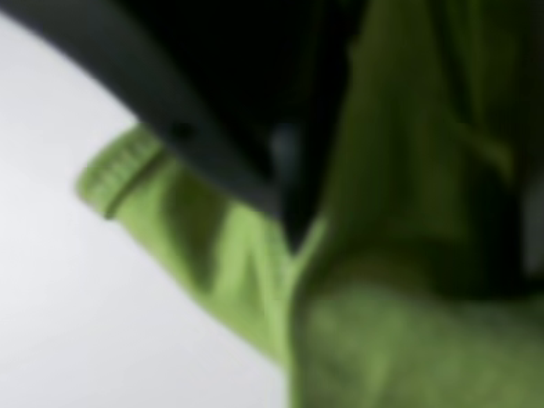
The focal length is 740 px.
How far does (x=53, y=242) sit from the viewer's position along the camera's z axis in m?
0.17

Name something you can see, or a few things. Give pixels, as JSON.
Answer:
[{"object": "cloth", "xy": [415, 68]}]

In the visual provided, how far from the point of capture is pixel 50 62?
0.576ft

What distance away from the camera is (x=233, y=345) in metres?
0.15

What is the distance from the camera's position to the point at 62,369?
0.523ft

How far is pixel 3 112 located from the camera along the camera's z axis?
6.91 inches

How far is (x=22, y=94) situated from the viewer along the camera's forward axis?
17.5 centimetres

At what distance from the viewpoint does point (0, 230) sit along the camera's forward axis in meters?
0.17

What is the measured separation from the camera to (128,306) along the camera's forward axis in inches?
6.26
